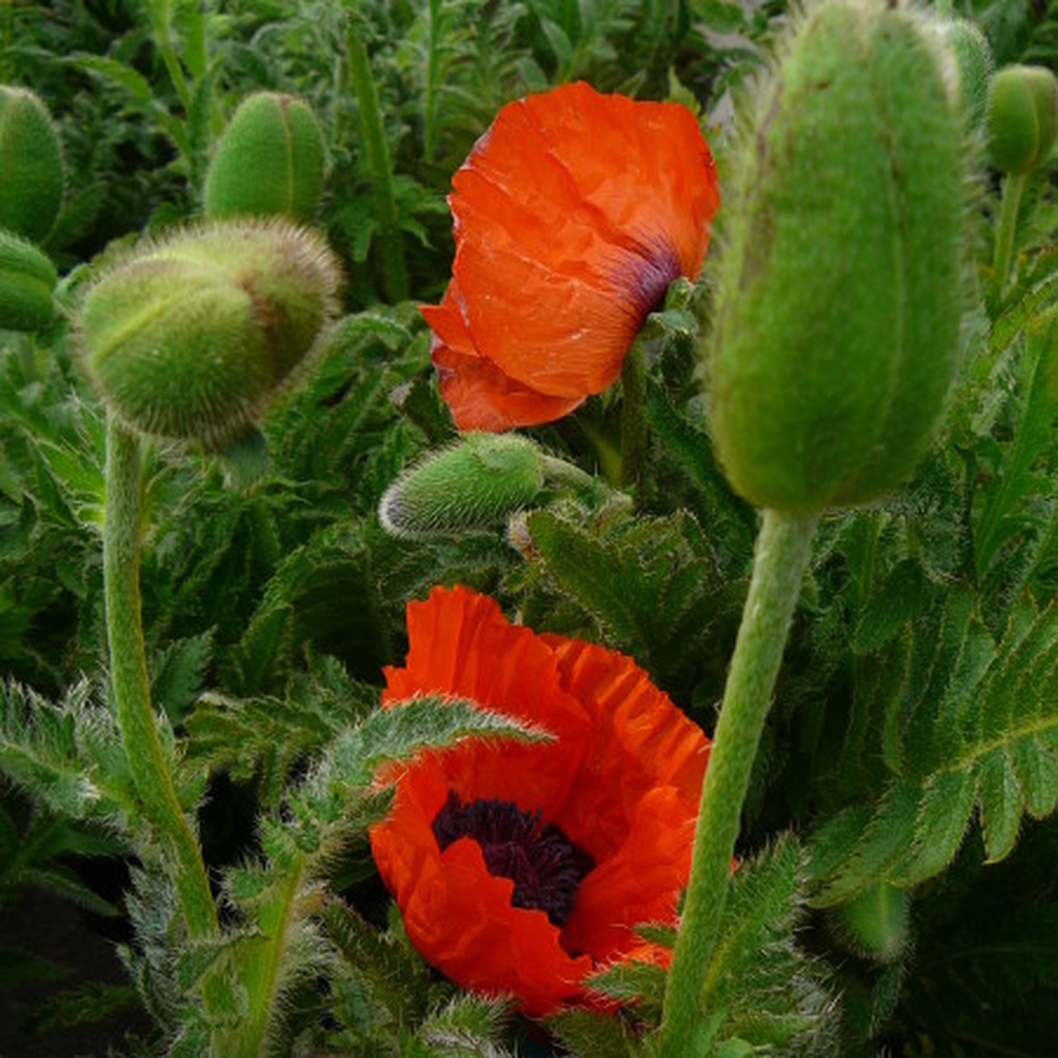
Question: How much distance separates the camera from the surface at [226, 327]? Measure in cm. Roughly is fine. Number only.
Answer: 41

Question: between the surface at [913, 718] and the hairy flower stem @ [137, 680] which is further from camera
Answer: surface at [913, 718]

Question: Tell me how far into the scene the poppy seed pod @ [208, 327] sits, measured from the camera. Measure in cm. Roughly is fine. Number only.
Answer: 41

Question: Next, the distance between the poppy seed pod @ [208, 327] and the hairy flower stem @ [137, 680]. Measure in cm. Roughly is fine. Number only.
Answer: 8

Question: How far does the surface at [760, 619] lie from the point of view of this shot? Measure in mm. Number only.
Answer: 381

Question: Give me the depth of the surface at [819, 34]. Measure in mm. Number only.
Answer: 348

